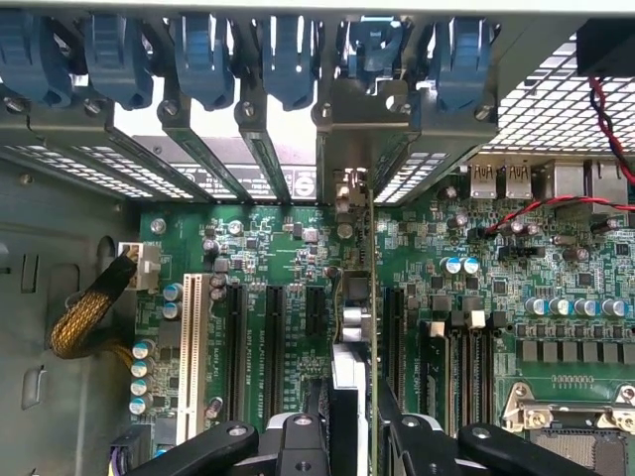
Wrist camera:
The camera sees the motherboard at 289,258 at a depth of 20.9 centimeters.
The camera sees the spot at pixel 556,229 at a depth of 20.9 centimeters.
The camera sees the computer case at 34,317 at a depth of 14.5 centimeters.
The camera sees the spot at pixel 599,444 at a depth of 19.9 centimeters.
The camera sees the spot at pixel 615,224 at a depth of 20.0 centimeters.
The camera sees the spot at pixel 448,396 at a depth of 19.8 centimeters.
